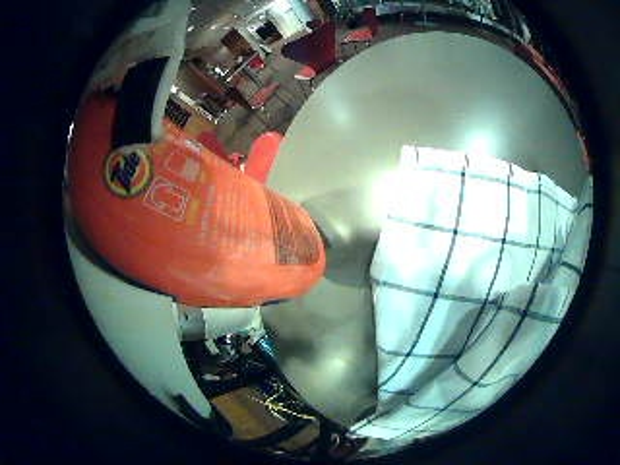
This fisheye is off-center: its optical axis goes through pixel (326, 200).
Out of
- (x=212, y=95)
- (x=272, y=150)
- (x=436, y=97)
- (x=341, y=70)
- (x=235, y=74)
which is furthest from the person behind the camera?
(x=212, y=95)

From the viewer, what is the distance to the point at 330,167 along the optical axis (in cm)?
18.4

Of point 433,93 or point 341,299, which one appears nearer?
point 341,299

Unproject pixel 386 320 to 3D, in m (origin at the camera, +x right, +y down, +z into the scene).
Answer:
(0.049, 0.110, 0.096)

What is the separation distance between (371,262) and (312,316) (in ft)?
0.296

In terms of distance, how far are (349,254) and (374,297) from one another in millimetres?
47

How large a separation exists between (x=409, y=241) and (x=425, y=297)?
52mm

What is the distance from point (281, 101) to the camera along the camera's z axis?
2.035 m

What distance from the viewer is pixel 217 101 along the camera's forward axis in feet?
9.883

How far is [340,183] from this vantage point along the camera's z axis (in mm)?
171

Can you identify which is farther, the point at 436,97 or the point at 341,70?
the point at 341,70

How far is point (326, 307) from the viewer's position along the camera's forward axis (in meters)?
0.128

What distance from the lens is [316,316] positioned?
0.128 meters

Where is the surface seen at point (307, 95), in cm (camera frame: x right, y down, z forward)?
(-32.2, -136.0, 176.8)

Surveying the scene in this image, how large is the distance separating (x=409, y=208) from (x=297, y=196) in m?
0.135

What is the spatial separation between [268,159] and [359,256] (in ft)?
2.857

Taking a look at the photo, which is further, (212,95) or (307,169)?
(212,95)

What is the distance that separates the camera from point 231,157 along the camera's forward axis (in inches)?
40.87

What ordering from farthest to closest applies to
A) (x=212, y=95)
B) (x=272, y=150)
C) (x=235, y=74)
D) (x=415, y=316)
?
(x=212, y=95)
(x=235, y=74)
(x=272, y=150)
(x=415, y=316)

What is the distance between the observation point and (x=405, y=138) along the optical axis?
0.504 feet

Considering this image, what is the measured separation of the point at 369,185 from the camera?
15.5 centimetres

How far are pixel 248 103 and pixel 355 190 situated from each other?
1.718 metres

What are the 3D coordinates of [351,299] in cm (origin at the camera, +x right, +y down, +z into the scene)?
(2.1, 10.2, 12.2)
